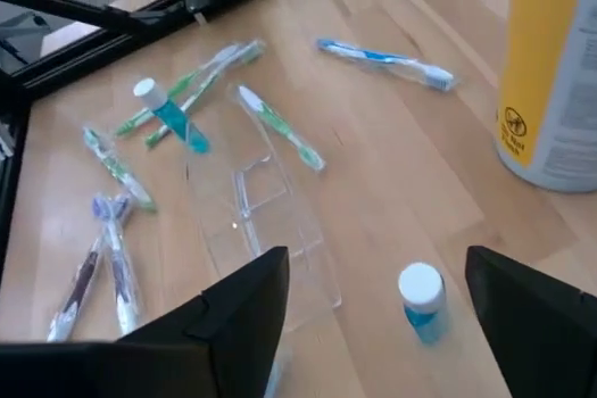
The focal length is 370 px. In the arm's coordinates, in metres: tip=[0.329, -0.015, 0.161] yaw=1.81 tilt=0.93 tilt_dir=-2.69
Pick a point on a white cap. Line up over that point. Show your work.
White cap: pixel (421, 280)
Going straight down, the gripper lands at: (430, 352)
Offset right in the picture ≈ 0.004 m
Offset up in the picture ≈ 0.023 m
Picture right, in the arm's axes = (cos(yaw), sin(yaw)) = (cos(1.81), sin(1.81)) = (-0.237, 0.972)
Picture up, in the arm's axes = (-sin(yaw), cos(yaw)) = (-0.972, -0.237)
Move = offset right × picture right + offset up × picture up = 0.004 × (-0.237, 0.972) + 0.023 × (-0.972, -0.237) = (-0.023, -0.002) m
Goal = tip + move = (0.329, -0.015) + (-0.023, -0.002) = (0.306, -0.017) m
Length of the move = √((-0.023)² + (-0.002)²) = 0.023 m
Lined up before moving (within 0.02 m)? 0.023 ≥ 0.02, so no
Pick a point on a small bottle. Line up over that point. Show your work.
Small bottle: pixel (148, 90)
Going straight down, the gripper lands at: (430, 352)
Offset right in the picture ≈ -0.226 m
Offset up in the picture ≈ 0.221 m
Picture right, in the arm's axes = (cos(yaw), sin(yaw)) = (cos(1.81), sin(1.81)) = (-0.237, 0.972)
Picture up, in the arm's axes = (-sin(yaw), cos(yaw)) = (-0.972, -0.237)
Move = offset right × picture right + offset up × picture up = -0.226 × (-0.237, 0.972) + 0.221 × (-0.972, -0.237) = (-0.161, -0.272) m
Goal = tip + move = (0.329, -0.015) + (-0.161, -0.272) = (0.168, -0.287) m
Length of the move = √((-0.161)² + (-0.272)²) = 0.316 m
Lined up before moving (within 0.02 m)? 0.316 ≥ 0.02, so no
